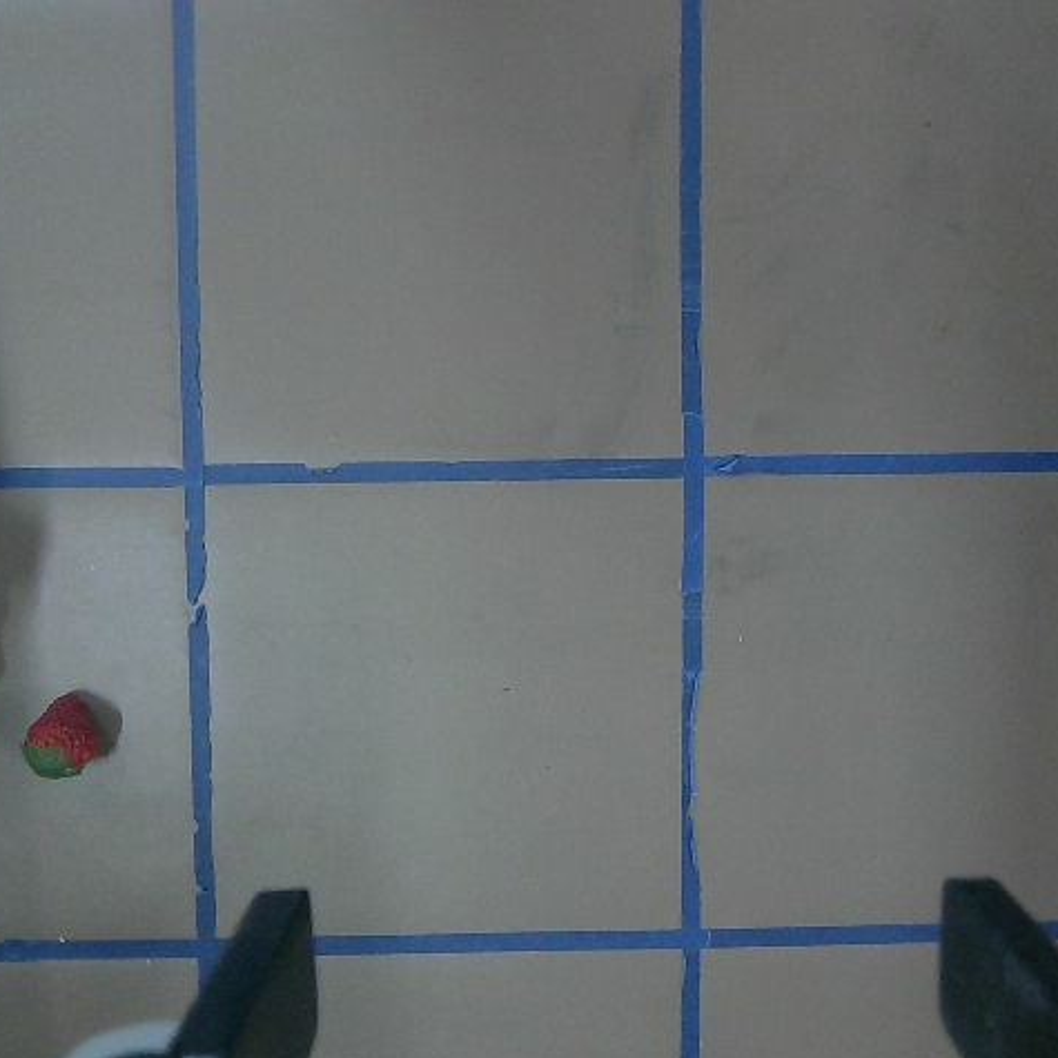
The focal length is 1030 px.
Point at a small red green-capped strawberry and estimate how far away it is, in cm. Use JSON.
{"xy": [65, 740], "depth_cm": 48.7}
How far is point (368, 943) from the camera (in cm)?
52.1
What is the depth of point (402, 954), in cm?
52.2
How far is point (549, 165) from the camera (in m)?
0.50
